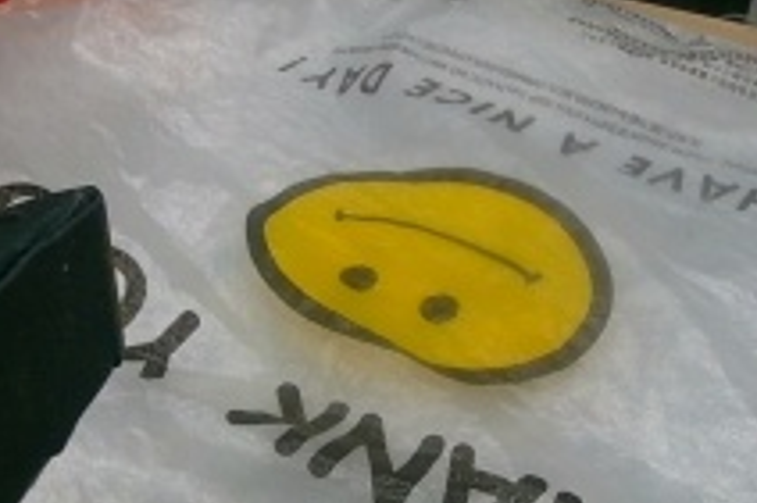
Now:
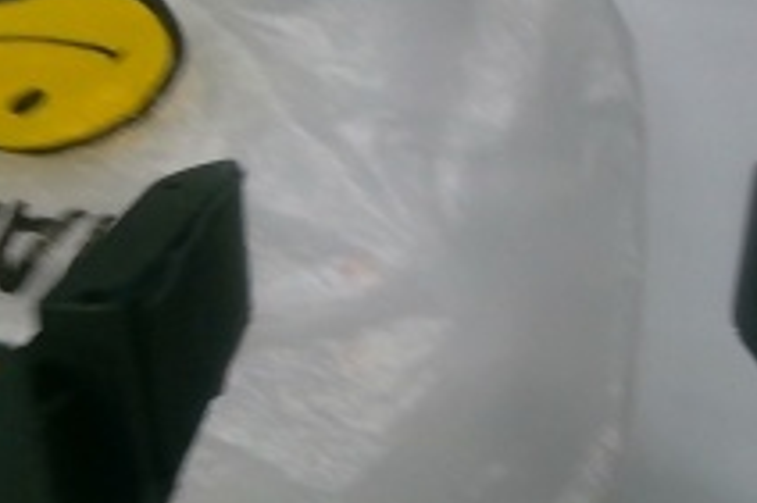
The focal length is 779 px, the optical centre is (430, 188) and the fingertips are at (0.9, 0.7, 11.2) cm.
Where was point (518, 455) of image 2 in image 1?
out of view
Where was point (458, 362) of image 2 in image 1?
out of view
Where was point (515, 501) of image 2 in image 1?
out of view
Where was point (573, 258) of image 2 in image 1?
out of view
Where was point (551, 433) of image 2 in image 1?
out of view
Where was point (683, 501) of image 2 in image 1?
out of view
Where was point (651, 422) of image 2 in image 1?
out of view
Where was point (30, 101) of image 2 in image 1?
[443, 310]
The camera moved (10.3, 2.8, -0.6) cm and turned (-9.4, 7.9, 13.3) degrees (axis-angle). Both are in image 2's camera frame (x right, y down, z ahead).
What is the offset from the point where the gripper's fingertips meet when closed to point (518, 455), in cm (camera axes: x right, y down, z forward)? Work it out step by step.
Match in image 1: out of view, so can't triangulate
Depth by eye ~ 15.6 cm
Right of the camera = (x - centre x) * depth / focal length = (518 - 430) * 15.6 / 779 = 1.8 cm
Down from the camera = (y - centre y) * depth / focal length = (455 - 188) * 15.6 / 779 = 5.3 cm
From the fingertips = (right, down, depth) - fingertips = (1.8, 5.3, 15.6) - (0.9, 0.7, 11.2) = (0.9, 4.6, 4.4) cm
Between the fingers? no
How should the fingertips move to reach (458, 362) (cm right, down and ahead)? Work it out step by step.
Match in image 1: out of view, so can't triangulate
Depth by eye ~ 17.2 cm
Right of the camera = (x - centre x) * depth / focal length = (458 - 430) * 17.2 / 779 = 0.6 cm
Down from the camera = (y - centre y) * depth / focal length = (362 - 188) * 17.2 / 779 = 3.8 cm
From the fingertips = (right, down, depth) - fingertips = (0.6, 3.8, 17.2) - (0.9, 0.7, 11.2) = (-0.3, 3.1, 6.0) cm
Between the fingers? no
